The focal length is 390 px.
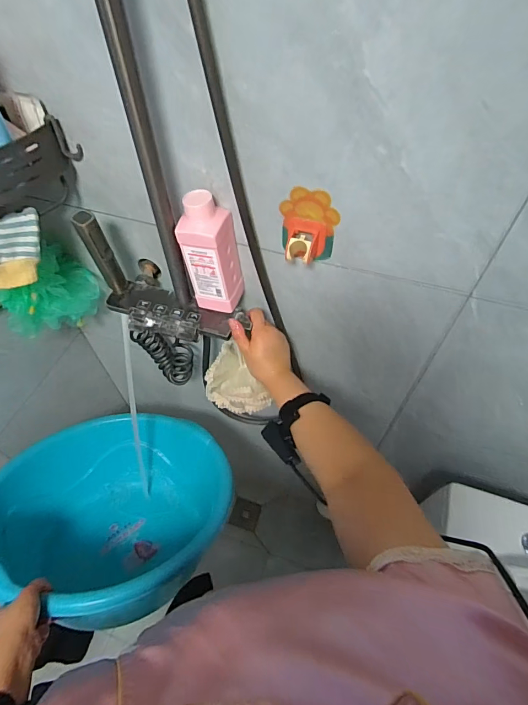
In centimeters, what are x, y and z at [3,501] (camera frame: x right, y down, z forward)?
(-51.1, 29.2, 76.7)

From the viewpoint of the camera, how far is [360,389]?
0.802 metres

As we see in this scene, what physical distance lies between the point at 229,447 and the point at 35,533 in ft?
2.760

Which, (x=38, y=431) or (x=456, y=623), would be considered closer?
(x=456, y=623)

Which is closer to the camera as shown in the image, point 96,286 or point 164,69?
point 164,69

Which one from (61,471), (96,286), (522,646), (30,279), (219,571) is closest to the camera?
(522,646)

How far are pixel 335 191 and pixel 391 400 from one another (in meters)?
0.463

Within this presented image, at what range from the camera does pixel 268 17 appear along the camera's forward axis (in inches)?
14.31

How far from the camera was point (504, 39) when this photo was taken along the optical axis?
0.322 m

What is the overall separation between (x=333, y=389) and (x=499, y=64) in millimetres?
602

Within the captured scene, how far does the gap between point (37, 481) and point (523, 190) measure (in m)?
0.971

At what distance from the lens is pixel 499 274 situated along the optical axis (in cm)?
48.7

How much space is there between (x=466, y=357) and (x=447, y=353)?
0.028 meters

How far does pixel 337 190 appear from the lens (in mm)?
477

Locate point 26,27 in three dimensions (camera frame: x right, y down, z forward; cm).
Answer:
(-27.4, -37.5, 45.1)

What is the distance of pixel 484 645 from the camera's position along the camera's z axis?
0.208 m

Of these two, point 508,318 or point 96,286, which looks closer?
point 508,318

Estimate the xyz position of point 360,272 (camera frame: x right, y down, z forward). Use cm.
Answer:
(13.9, -11.5, 56.4)

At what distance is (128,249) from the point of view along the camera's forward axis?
697 millimetres

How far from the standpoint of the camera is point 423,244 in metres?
0.492

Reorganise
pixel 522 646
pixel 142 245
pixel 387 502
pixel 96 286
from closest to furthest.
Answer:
pixel 522 646 → pixel 387 502 → pixel 142 245 → pixel 96 286

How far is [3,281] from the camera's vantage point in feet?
1.904

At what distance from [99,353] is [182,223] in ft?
2.179
